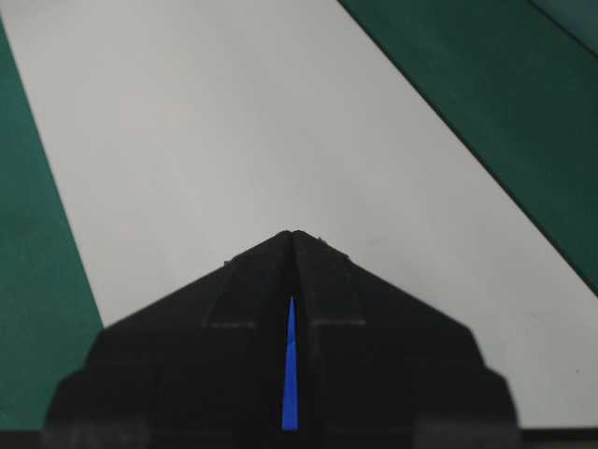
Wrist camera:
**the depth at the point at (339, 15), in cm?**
41.1 centimeters

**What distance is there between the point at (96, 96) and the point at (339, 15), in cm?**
17.2 centimeters

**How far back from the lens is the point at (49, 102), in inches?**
16.2 inches

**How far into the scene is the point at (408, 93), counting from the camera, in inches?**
14.6 inches

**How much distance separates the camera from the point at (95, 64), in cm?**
42.3 centimeters

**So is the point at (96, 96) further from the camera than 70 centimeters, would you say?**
No

